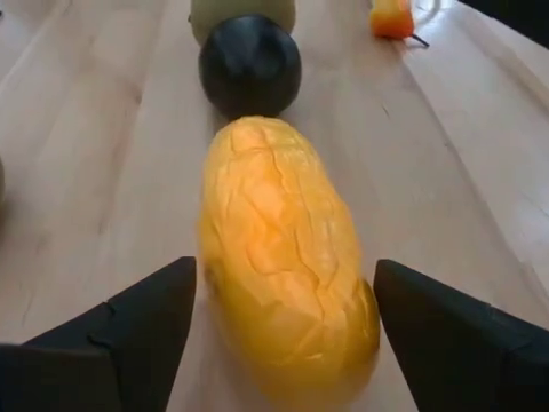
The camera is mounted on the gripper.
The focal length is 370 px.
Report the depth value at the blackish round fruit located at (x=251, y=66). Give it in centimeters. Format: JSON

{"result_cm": 19.0}

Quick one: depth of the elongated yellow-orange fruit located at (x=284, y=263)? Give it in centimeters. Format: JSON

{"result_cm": 9.6}

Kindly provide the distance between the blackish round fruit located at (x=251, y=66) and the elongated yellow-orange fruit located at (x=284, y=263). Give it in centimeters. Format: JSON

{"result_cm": 12.8}

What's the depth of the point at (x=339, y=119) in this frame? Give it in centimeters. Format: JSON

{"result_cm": 22.8}

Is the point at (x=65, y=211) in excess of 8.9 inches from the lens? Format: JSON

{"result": false}

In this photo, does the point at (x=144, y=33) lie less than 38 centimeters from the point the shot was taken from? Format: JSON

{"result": true}

